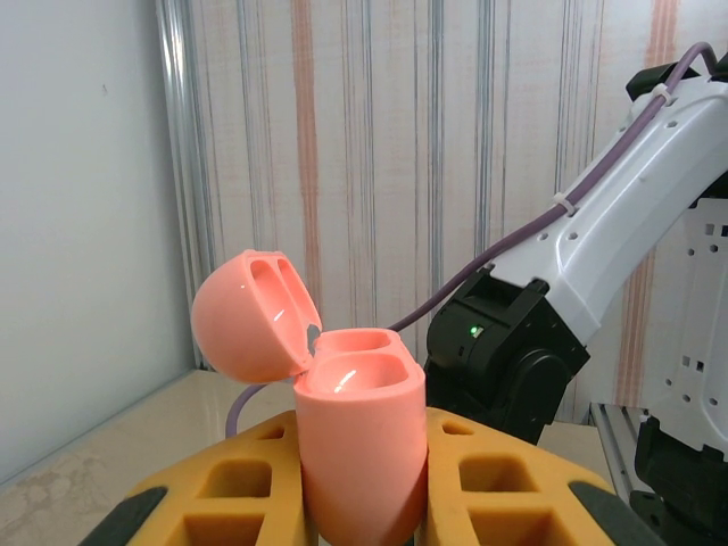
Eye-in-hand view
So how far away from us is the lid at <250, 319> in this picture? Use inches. 3 in
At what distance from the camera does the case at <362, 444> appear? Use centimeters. 6 cm
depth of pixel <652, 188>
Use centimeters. 27 cm
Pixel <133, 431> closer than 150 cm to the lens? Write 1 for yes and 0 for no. 1
